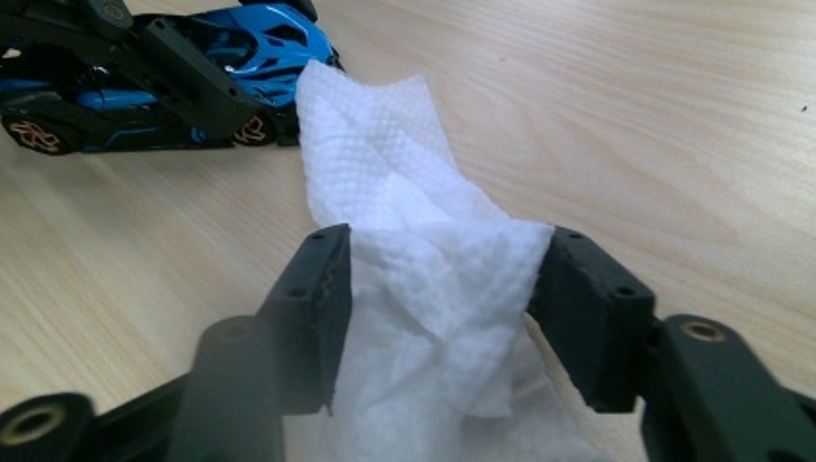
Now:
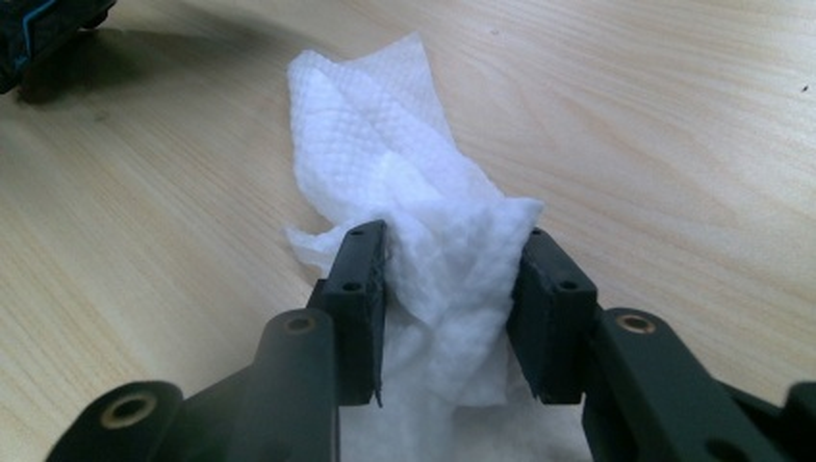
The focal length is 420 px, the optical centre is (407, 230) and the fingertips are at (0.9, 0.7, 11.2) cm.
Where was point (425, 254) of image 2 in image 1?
[435, 270]
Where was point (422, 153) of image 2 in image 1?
[427, 178]
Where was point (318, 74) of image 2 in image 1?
[323, 101]
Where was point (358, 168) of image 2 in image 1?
[366, 195]
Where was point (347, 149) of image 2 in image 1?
[354, 176]
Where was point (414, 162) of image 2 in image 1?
[420, 186]
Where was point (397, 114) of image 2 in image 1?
[403, 142]
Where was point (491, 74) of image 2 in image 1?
[499, 99]
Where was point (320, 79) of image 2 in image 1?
[325, 107]
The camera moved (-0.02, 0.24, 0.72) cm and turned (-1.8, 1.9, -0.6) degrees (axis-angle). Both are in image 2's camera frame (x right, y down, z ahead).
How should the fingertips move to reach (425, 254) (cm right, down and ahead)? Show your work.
Same point in image 1: (435, 270)
Lens distortion: small
With the camera's turn undone = (435, 270) rotated by (1.8, -1.9, 0.6) degrees = (421, 257)
Disparity in x = 421 - 425 = -4 px, too small to triangulate
Estimated depth ≈ 8.9 cm
Right of the camera = (x - centre x) · depth / focal length = (425 - 407) · 8.9 / 420 = 0.4 cm
Down from the camera = (y - centre y) · depth / focal length = (254 - 230) · 8.9 / 420 = 0.5 cm
From the fingertips = (right, down, depth) - fingertips = (0.4, 0.5, 8.9) - (0.9, 0.7, 11.2) = (-0.5, -0.2, -2.3) cm
If I closed now, would that point be between the fingertips? yes
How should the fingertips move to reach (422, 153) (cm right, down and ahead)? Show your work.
Same point in image 1: (427, 178)
Lens distortion: small, but the shift is too small to rely on once the turn is undone
Estimated depth ≈ 12.3 cm
Right of the camera = (x - centre x) · depth / focal length = (422 - 407) · 12.3 / 420 = 0.4 cm
Down from the camera = (y - centre y) · depth / focal length = (153 - 230) · 12.3 / 420 = -2.3 cm
From the fingertips = (right, down, depth) - fingertips = (0.4, -2.3, 12.3) - (0.9, 0.7, 11.2) = (-0.5, -3.0, 1.1) cm
If I closed now, would that point be between the fingertips? no
